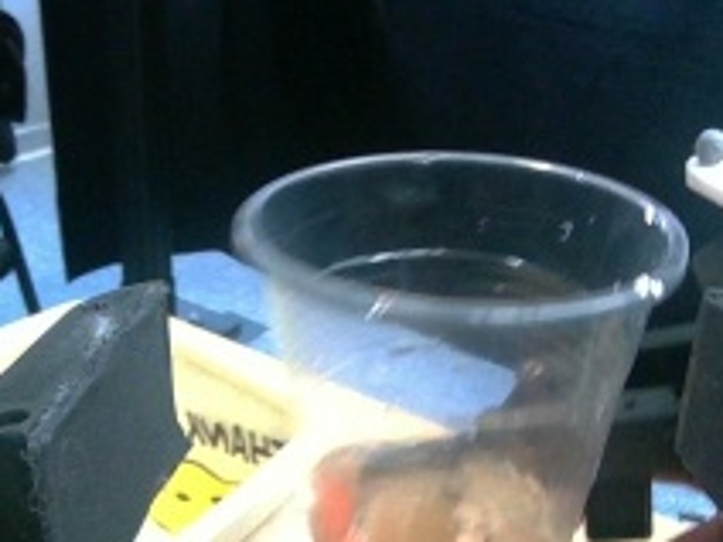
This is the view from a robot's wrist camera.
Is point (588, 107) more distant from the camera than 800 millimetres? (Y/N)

Y.

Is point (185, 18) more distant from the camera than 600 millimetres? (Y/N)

Y.

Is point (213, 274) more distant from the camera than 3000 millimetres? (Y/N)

N.

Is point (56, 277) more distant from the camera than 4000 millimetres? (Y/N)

N.

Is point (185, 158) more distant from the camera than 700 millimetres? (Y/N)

Y.

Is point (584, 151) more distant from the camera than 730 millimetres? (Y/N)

Y.

